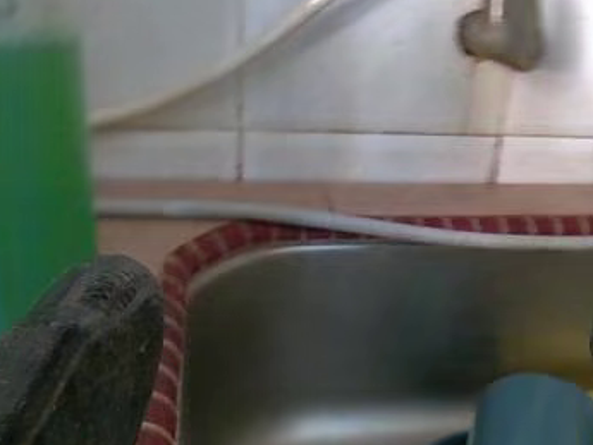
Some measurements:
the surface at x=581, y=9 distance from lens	457 mm
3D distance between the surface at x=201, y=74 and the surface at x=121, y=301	370 mm
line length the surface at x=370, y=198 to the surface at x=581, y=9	190 mm
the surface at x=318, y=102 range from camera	463 mm
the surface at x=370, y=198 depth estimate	461 mm
